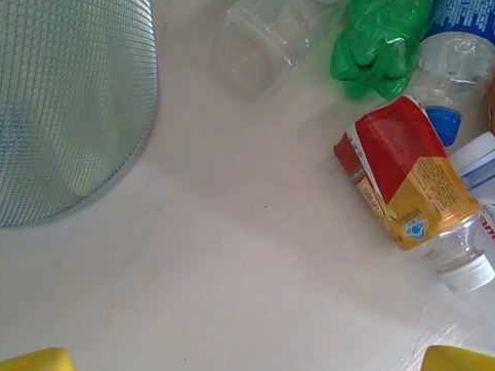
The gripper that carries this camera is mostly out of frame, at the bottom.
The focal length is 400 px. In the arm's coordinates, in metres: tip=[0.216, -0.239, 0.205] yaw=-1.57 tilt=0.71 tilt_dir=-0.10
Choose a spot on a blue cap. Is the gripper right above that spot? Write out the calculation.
Blue cap: pixel (446, 119)
Where the gripper would land: (224, 341)
Error right in the image: about 0.155 m
Error up in the image: about 0.149 m
Image right, in the arm's axes = (cos(yaw), sin(yaw)) = (cos(-1.57), sin(-1.57)) = (0.001, -1.000)
Image up, in the arm's axes = (-sin(yaw), cos(yaw)) = (1.000, 0.001)
Move = error right * image right + error up * image up = 0.155 * (0.001, -1.000) + 0.149 * (1.000, 0.001) = (0.149, -0.155) m
Target = tip + move = (0.216, -0.239) + (0.149, -0.155) = (0.365, -0.394) m
Length of the move = sqrt(0.149^2 + (-0.155)^2) = 0.215 m
Lined up (within 0.02 m)? 0.215 >= 0.02, so no
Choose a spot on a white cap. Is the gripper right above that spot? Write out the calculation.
White cap: pixel (476, 275)
Where the gripper would land: (224, 341)
Error right in the image: about 0.161 m
Error up in the image: about 0.040 m
Image right, in the arm's axes = (cos(yaw), sin(yaw)) = (cos(-1.57), sin(-1.57)) = (0.001, -1.000)
Image up, in the arm's axes = (-sin(yaw), cos(yaw)) = (1.000, 0.001)
Move = error right * image right + error up * image up = 0.161 * (0.001, -1.000) + 0.040 * (1.000, 0.001) = (0.040, -0.161) m
Target = tip + move = (0.216, -0.239) + (0.040, -0.161) = (0.256, -0.400) m
Length of the move = sqrt(0.040^2 + (-0.161)^2) = 0.166 m
Lined up (within 0.02 m)? 0.166 >= 0.02, so no
